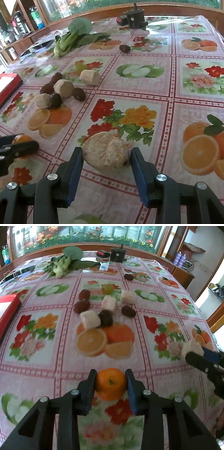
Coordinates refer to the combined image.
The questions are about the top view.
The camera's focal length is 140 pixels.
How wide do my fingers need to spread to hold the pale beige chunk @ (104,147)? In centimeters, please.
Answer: 3.7 centimeters.
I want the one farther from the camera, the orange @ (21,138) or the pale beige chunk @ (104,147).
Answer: The orange.
